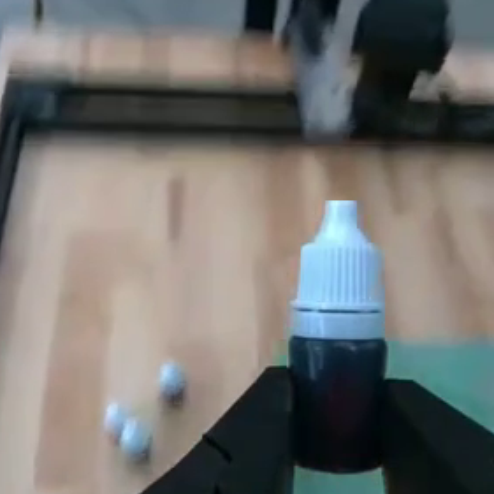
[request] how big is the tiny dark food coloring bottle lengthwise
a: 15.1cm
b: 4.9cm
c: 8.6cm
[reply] b: 4.9cm
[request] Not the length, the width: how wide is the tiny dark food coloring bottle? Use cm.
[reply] 1.6cm
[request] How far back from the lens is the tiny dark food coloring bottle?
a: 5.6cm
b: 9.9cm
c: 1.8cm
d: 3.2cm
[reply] b: 9.9cm
